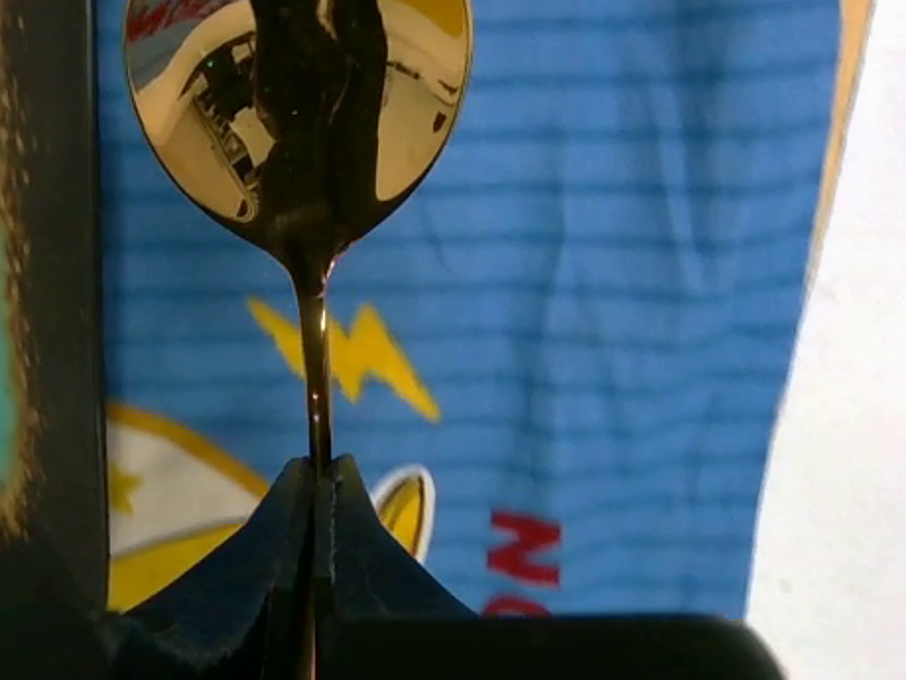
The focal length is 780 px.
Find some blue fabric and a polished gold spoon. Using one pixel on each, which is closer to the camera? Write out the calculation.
Blue fabric: pixel (585, 286), depth ≈ 18.1 cm
Polished gold spoon: pixel (300, 30), depth ≈ 10.6 cm
Compare the depths: 10.6 < 18.1
Closer to the camera: polished gold spoon
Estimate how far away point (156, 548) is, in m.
0.211
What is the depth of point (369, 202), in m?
0.116
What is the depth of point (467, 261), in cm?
18.2
